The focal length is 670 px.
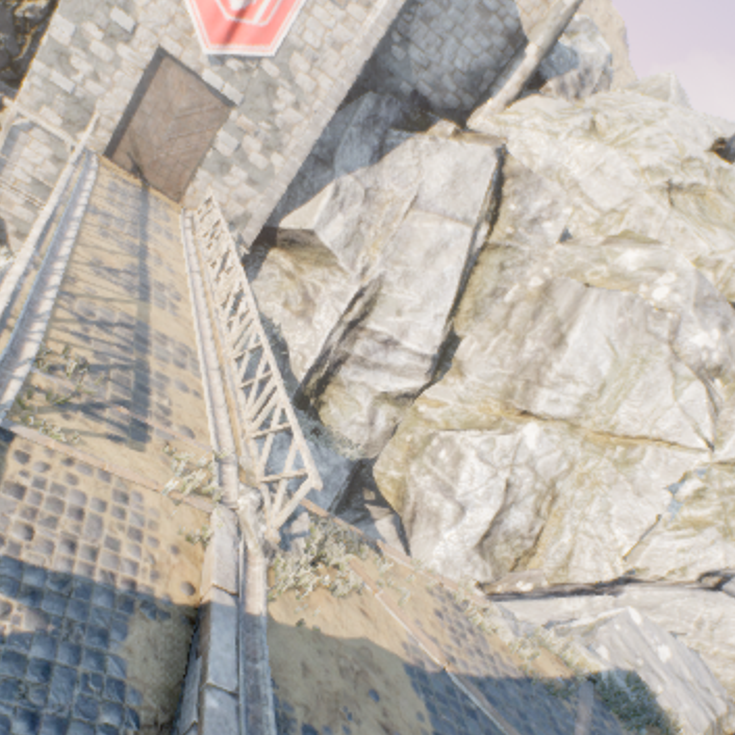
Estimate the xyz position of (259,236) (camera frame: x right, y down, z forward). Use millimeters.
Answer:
(-4418, -5052, 26721)

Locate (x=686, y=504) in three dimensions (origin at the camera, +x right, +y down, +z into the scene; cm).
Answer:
(979, 441, 2152)

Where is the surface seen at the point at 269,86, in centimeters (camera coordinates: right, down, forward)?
(-350, -946, 2371)

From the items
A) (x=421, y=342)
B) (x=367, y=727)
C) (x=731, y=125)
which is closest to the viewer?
(x=367, y=727)

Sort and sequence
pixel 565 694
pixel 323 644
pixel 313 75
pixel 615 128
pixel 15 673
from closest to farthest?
pixel 15 673
pixel 323 644
pixel 565 694
pixel 313 75
pixel 615 128

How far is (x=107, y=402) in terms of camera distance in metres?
9.35

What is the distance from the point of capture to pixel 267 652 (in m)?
7.08

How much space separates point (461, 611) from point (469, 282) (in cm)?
1795

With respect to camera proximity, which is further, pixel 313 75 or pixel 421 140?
pixel 421 140

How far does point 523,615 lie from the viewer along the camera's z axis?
18746 millimetres

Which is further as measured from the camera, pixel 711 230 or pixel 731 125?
pixel 731 125

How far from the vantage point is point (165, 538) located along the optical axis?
7924mm

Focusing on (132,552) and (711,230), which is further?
(711,230)

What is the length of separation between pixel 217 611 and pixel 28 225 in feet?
68.0

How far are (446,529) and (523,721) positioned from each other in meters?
13.0

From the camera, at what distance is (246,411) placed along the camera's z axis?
11.6m

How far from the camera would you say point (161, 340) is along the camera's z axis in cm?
1266

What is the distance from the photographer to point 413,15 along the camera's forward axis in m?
27.0

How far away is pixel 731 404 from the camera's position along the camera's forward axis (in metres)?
23.1

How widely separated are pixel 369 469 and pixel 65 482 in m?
18.5

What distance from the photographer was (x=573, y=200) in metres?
28.4

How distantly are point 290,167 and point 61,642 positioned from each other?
70.2 feet

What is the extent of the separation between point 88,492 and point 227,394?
16.5 feet
